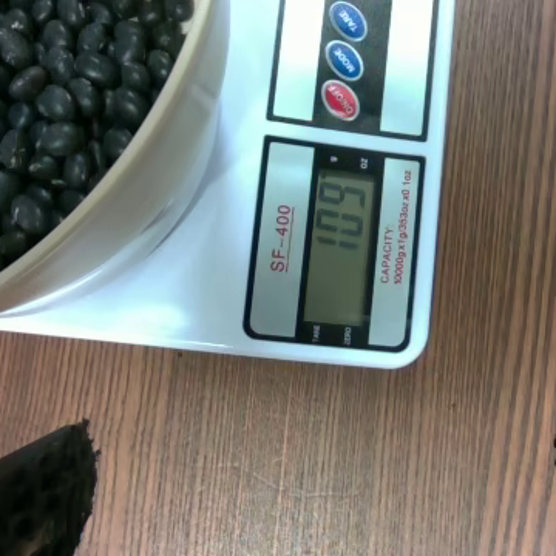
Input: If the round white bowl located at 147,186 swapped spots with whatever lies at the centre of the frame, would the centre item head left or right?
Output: left
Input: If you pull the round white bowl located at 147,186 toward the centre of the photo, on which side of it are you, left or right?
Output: right
